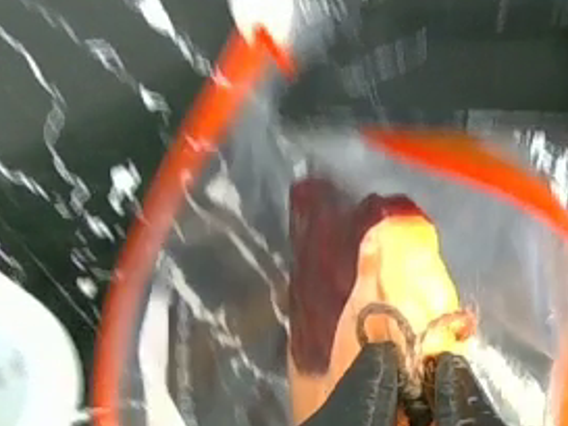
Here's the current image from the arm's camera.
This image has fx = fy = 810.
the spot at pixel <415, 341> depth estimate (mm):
136
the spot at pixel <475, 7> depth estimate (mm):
161
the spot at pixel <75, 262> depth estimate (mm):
397
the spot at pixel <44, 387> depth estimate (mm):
275
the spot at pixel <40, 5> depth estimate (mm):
440
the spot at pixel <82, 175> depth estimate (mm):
413
